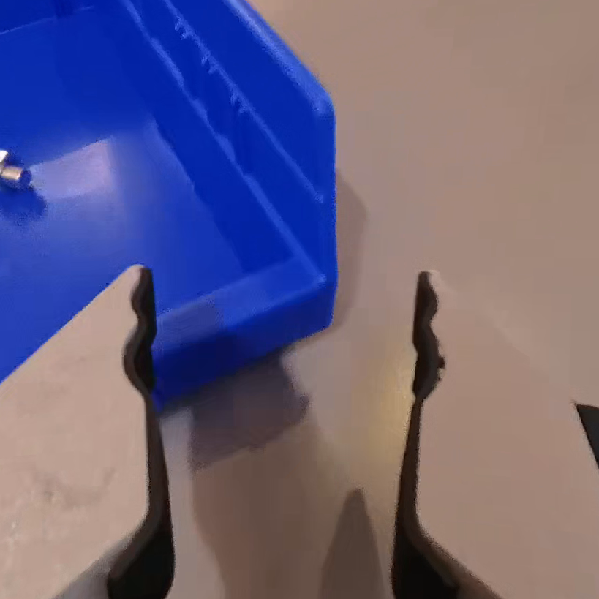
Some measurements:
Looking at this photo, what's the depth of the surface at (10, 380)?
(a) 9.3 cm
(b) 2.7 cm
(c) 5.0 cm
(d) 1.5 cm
a

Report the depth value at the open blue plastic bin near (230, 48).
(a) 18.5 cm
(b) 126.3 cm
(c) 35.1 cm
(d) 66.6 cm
a

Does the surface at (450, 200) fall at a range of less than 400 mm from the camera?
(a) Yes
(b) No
a

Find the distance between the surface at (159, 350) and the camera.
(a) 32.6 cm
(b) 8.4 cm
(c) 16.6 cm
c

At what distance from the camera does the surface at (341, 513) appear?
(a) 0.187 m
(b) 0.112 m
a

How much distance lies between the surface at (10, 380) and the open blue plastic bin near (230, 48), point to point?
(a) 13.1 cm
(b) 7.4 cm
a

